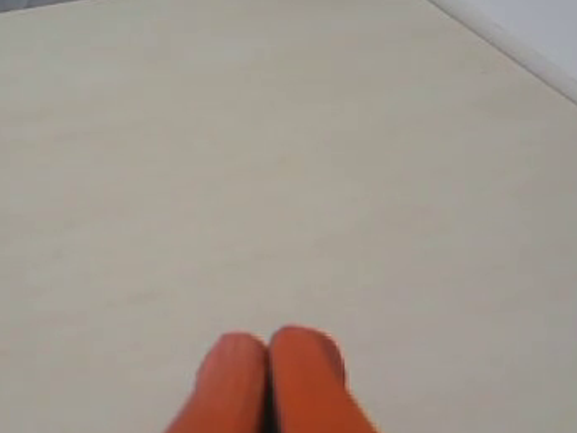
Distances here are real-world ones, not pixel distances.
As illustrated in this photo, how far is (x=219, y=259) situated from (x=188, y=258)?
16 millimetres

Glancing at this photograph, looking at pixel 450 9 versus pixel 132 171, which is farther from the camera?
pixel 450 9

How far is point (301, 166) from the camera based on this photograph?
46.8 cm

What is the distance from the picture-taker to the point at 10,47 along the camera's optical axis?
595 mm

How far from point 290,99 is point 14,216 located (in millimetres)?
187

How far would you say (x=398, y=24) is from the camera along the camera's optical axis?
1.990ft

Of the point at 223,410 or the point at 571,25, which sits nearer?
the point at 223,410

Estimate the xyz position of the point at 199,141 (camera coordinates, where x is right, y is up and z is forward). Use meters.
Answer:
(-0.053, 0.045, 0.492)

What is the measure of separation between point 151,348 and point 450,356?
0.130 meters

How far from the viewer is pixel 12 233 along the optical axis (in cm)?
42.9

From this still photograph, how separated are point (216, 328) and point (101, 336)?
52 millimetres

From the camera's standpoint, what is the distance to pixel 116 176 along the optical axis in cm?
46.6

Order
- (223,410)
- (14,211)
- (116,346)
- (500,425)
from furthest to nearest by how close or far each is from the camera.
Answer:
1. (14,211)
2. (116,346)
3. (500,425)
4. (223,410)

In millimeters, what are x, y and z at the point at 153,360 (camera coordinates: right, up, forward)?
(-59, -62, 360)

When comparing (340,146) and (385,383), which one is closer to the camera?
(385,383)

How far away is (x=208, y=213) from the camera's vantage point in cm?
43.8

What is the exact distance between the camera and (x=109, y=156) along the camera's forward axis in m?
0.483

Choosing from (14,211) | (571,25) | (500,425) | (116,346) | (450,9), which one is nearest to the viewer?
(500,425)

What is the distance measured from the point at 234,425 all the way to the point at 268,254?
0.321m

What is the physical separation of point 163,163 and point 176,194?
3.3 centimetres

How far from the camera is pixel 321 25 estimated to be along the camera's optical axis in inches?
23.93

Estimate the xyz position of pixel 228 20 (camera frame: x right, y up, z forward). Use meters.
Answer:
(-0.046, 0.149, 0.620)

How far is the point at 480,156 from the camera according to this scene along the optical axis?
0.472 meters
